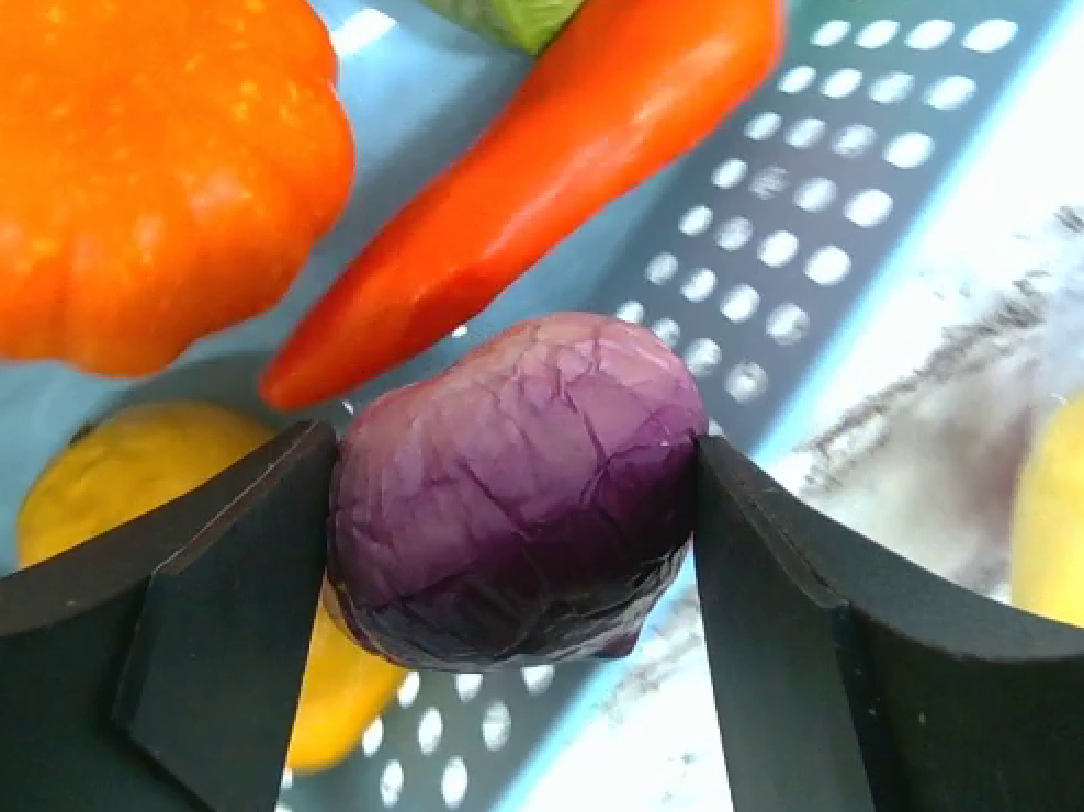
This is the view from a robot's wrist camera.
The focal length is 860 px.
| camera depth of the blue basket seen at (867, 185) | 17.9 cm |
| the purple cabbage seen at (505, 448) aperture needed | 5.7 cm |
| the carrot seen at (560, 141) range from camera | 18.0 cm |
